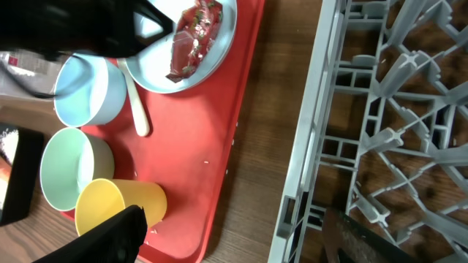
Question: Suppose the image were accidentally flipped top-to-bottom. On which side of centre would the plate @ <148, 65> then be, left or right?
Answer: left

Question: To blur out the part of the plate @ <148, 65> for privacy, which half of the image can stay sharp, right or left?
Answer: right

